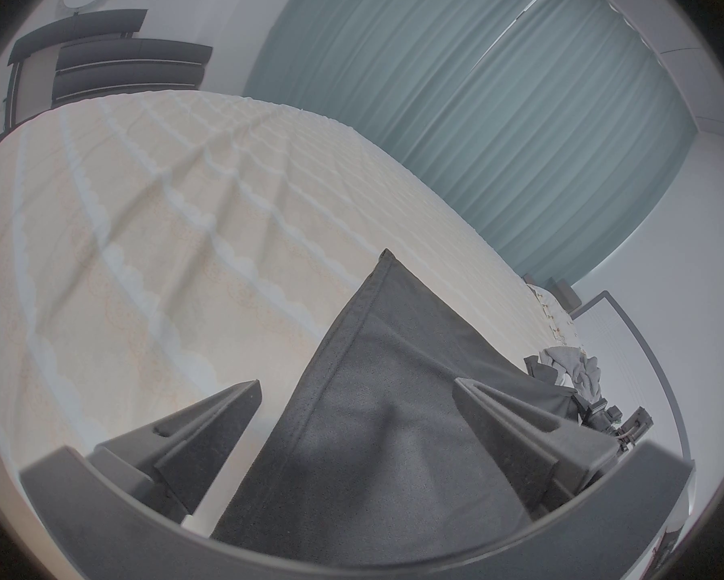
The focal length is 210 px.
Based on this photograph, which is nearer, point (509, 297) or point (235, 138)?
point (235, 138)

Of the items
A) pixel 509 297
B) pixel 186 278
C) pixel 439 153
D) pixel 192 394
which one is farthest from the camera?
pixel 439 153

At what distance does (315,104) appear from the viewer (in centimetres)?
123.9

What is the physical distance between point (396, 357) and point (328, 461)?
0.325 feet

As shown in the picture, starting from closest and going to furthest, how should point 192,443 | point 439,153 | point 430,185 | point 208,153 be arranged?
point 192,443, point 208,153, point 439,153, point 430,185

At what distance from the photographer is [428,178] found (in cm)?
130.5

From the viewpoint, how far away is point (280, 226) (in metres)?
0.199

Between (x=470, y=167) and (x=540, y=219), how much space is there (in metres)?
0.623

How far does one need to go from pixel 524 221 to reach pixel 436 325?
1.520 m

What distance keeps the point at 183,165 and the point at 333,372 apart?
26.0cm

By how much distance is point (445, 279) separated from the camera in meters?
0.353

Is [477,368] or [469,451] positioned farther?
[477,368]

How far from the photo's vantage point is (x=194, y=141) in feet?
0.631

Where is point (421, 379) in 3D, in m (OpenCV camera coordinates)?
(0.053, 0.080, 0.177)

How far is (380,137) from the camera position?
1256 mm

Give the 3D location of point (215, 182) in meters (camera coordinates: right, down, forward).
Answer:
(-0.155, -0.114, 0.177)

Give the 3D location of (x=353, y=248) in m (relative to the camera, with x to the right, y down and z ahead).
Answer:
(-0.010, -0.051, 0.251)

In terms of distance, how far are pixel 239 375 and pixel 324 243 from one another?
0.515ft

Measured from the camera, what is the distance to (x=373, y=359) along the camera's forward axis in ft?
0.530

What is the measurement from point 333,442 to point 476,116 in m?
1.641

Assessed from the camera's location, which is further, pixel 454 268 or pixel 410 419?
pixel 454 268

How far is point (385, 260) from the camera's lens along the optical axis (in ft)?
0.851

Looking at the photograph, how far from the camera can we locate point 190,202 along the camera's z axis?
0.146m
